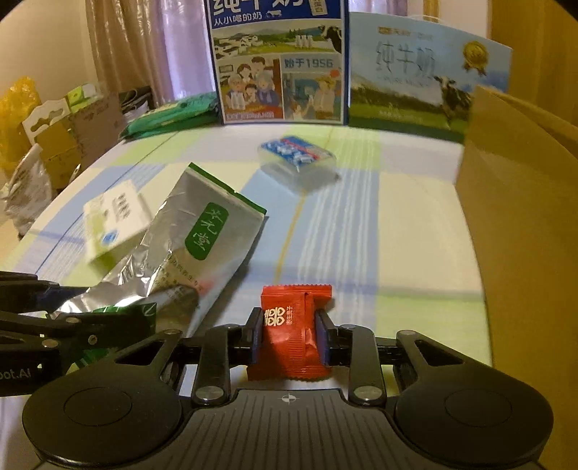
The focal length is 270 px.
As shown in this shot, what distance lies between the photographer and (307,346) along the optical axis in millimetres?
127

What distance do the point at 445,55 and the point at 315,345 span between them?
431 millimetres

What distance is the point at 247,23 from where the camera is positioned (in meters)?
0.308

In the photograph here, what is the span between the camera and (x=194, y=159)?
0.358m

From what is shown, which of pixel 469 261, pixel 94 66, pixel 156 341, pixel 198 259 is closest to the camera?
pixel 156 341

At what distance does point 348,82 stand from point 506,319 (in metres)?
0.384

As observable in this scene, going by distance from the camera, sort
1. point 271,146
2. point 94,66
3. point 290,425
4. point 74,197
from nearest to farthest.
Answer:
point 290,425 < point 271,146 < point 74,197 < point 94,66

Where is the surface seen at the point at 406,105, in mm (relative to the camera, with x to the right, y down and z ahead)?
(187, -229, 355)

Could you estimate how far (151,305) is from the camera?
0.133 metres

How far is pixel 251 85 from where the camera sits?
388 millimetres

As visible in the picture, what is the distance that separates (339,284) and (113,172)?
0.395 meters

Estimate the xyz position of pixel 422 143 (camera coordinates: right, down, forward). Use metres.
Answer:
(0.211, -0.166, 0.363)

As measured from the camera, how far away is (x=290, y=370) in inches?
4.95

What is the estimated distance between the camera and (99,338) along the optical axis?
9.2 centimetres

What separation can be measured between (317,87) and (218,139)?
18.0cm

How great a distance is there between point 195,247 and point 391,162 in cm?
26.7

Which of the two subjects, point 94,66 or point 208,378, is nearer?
point 208,378

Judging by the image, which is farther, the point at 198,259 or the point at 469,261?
the point at 469,261

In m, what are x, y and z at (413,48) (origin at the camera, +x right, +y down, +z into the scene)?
(0.186, -0.297, 0.286)

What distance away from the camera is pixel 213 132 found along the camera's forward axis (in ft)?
1.413

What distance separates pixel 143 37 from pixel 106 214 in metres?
1.484

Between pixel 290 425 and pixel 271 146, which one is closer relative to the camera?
pixel 290 425

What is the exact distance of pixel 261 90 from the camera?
39.2cm
